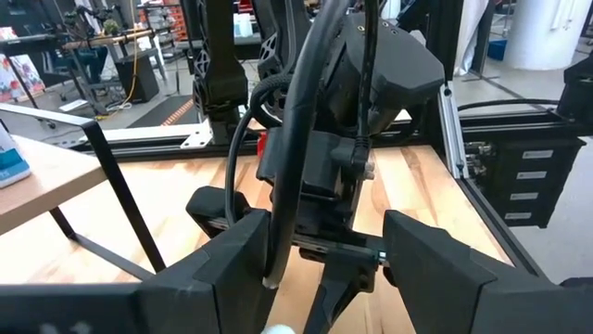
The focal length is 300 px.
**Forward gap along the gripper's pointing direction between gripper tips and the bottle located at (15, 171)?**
Roughly 9.8 cm

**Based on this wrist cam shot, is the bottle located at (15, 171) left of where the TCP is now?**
Yes

